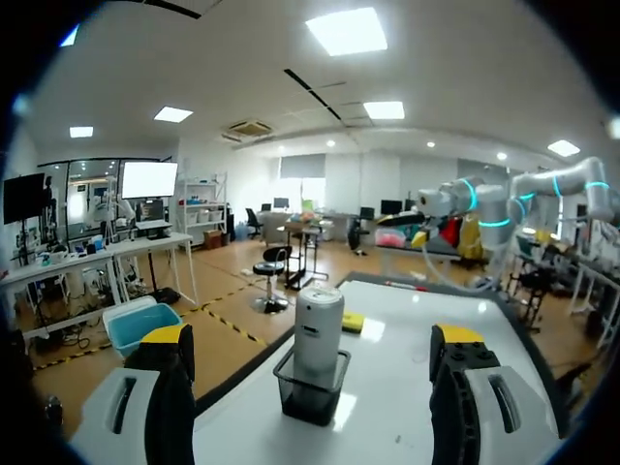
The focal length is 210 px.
Depth check: which is nearer the camera, point <450, 99> or point <476, 169>? Tell me briefly.
That would be point <450, 99>.
Please give distance of point <422, 380> from point <450, 99>. A rough figure will do. Tell me briefly.
Roughly 3.1 m.
How far back is point <269, 304> relative to point <422, 380>, as seen by the camera? A rough figure will do. Tell me briefly.
1.8 m, approximately.
So how far away from us is point <343, 261> in this picture? A rough figure will do. Tell me briefly.
I'd estimate 3.8 m.
How far apart, point to point, are point <214, 132> and point <269, 304>? A rough figure will do. Tell me briefly.
Just about 3.8 m.
Estimate the camera's range to point <214, 132>. A rough figure will do. Tell me briefly.
Point <214, 132> sits about 3.7 m away.
What is the depth value of point <260, 250>? A rough figure will do. Tell me briefly.
The camera is 4.3 m from point <260, 250>.
